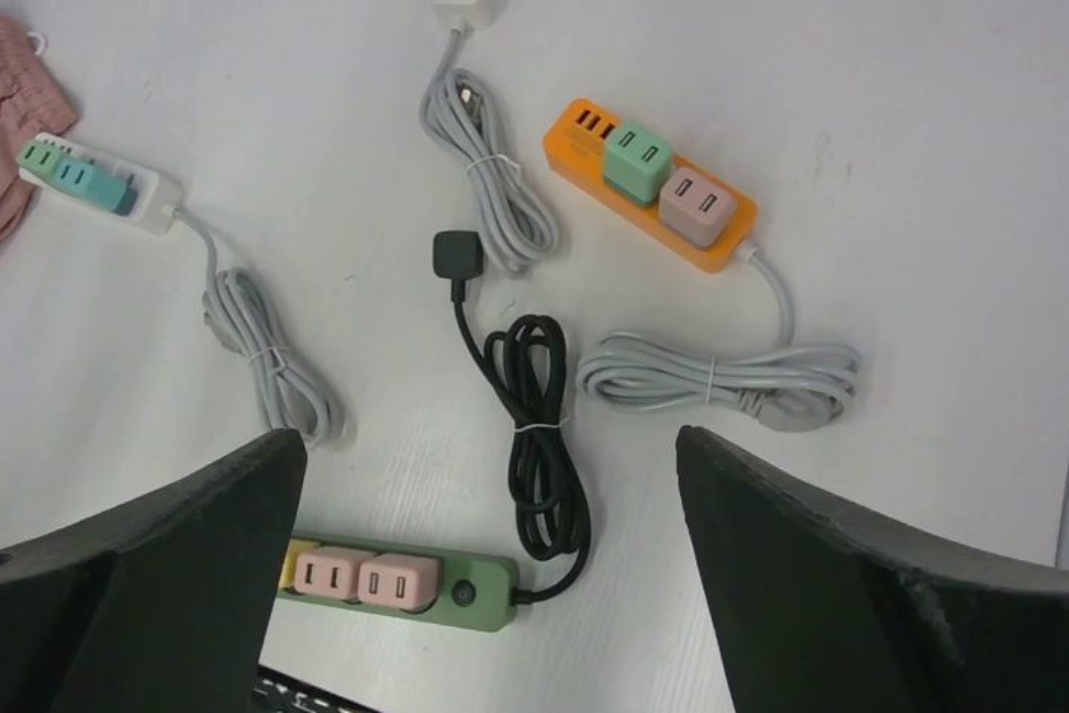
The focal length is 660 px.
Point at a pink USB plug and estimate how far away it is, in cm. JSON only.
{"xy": [697, 205], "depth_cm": 39.7}
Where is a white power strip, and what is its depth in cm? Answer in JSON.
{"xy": [158, 189], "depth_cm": 56.7}
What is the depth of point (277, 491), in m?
0.133
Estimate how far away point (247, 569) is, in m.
0.117
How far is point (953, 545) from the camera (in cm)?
8.4
